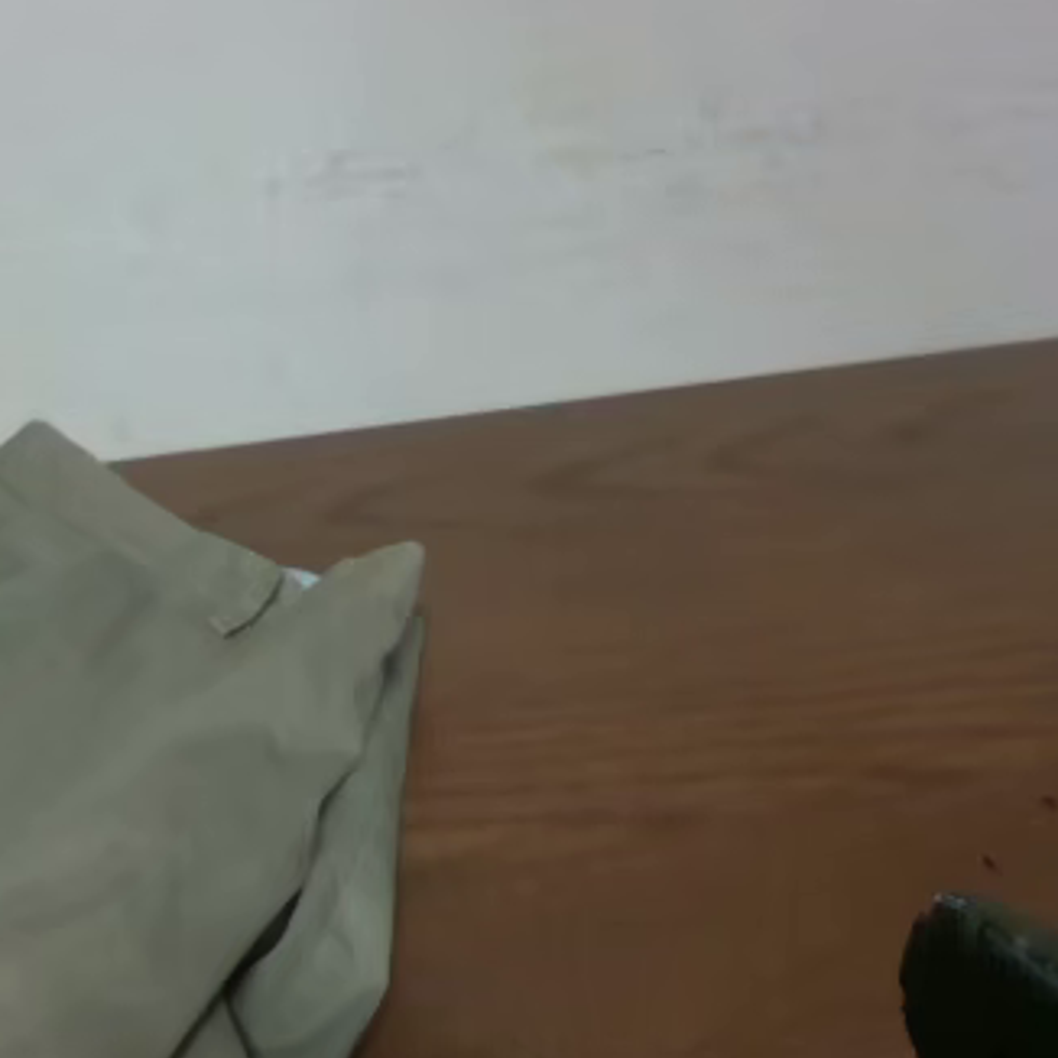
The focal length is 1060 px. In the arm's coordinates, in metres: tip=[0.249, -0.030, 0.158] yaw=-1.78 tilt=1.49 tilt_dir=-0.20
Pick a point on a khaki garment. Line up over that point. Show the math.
Khaki garment: at (82, 806)
Going straight down, the gripper lands: below the picture
Offset right in the picture ≈ -0.100 m
Offset up in the picture ≈ 0.158 m
Picture right, in the arm's axes = (cos(yaw), sin(yaw)) = (cos(-1.78), sin(-1.78)) = (-0.208, -0.978)
Picture up, in the arm's axes = (-sin(yaw), cos(yaw)) = (0.978, -0.208)
Move = offset right × picture right + offset up × picture up = -0.100 × (-0.208, -0.978) + 0.158 × (0.978, -0.208) = (0.175, 0.065) m
Target = tip + move = (0.249, -0.030) + (0.175, 0.065) = (0.424, 0.035) m
Distance to move = √(0.175² + 0.065²) = 0.187 m
Already lined up (within 0.02 m)? 0.187 ≥ 0.02, so no
